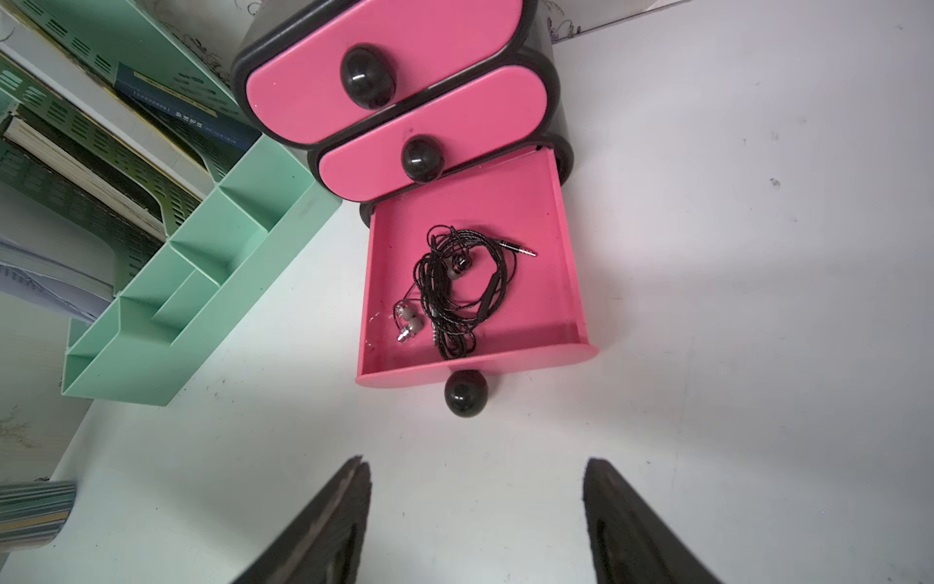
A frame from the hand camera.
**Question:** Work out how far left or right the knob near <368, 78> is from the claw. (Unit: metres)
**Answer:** left 0.057

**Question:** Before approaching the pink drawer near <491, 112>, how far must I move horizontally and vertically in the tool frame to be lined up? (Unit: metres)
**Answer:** right 0.012 and up 0.089

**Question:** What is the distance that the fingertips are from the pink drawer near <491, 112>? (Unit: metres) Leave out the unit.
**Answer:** 0.203

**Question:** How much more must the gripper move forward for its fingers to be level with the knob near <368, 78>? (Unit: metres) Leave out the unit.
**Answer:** 0.144

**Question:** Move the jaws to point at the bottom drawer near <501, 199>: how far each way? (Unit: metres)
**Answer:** right 0.026 and up 0.024

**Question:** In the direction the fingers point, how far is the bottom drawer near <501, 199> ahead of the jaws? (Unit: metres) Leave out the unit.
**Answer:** 0.235

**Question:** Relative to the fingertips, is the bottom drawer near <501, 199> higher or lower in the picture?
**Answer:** higher

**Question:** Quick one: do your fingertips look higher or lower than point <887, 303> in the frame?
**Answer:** lower

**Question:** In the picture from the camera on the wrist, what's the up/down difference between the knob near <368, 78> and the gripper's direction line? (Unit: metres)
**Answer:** up 0.105

